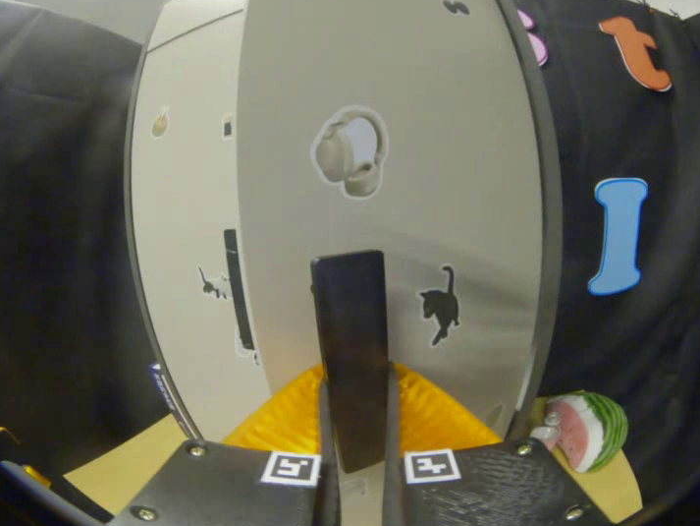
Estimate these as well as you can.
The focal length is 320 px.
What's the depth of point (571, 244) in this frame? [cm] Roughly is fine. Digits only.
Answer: 56
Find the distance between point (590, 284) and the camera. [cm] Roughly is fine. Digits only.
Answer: 57
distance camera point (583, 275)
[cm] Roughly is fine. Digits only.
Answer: 57
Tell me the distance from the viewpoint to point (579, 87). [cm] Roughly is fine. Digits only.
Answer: 45
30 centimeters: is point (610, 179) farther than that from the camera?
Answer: yep
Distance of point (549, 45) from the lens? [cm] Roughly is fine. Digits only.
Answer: 44
